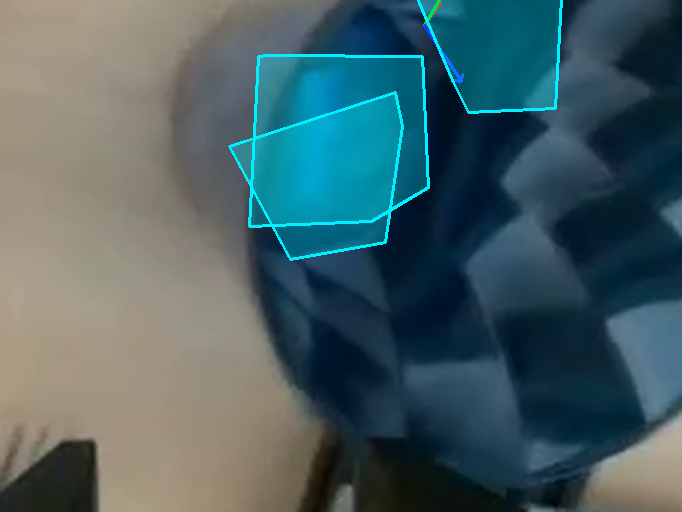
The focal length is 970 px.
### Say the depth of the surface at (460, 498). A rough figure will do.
It's about 4 inches away.

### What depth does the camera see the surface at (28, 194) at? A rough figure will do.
Somewhere near 9 inches.

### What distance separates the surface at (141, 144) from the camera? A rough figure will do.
The depth is 9 inches.

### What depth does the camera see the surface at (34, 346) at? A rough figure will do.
The depth is 9 inches.

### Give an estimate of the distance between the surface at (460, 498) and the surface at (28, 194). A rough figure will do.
Somewhere around 7 inches.

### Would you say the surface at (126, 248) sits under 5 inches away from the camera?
no

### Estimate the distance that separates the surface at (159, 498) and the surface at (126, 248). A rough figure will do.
Approximately 3 inches.

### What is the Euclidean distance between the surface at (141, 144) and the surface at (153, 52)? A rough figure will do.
Around 1 inch, point to point.

